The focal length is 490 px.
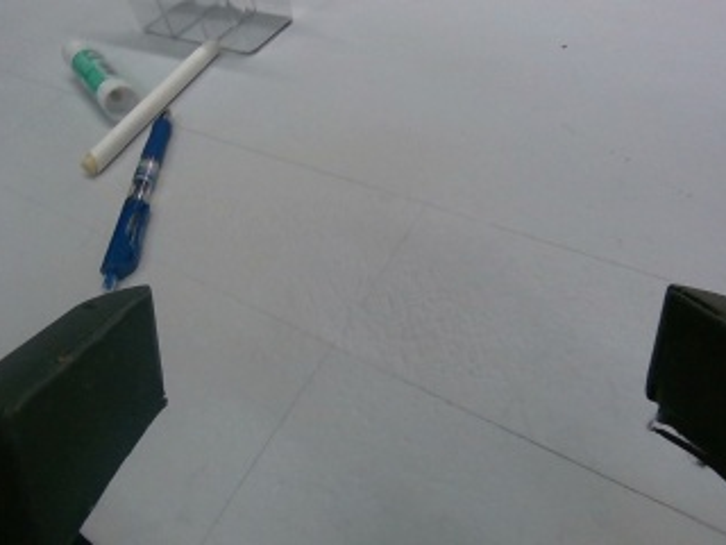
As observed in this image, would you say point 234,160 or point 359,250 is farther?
point 234,160

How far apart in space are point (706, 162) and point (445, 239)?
5.52 inches

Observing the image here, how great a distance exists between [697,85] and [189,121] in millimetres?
315

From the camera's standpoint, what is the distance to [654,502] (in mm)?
165

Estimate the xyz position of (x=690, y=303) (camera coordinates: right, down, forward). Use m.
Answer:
(0.054, 0.005, 0.082)

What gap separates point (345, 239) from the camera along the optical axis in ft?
0.824

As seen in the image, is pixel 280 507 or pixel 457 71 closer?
pixel 280 507

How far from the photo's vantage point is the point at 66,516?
6.1 cm

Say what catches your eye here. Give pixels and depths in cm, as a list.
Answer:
- glue stick (94, 73): 33.8 cm

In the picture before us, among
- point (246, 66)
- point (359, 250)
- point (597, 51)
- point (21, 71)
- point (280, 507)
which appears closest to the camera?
point (280, 507)

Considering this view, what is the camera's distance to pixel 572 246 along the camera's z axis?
231 mm

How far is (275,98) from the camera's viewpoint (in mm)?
333

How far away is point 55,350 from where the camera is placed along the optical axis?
0.210ft

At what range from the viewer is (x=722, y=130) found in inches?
10.35

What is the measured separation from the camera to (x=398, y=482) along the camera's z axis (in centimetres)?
18.0

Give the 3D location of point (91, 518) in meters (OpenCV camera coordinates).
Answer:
(-0.104, 0.094, 0.186)
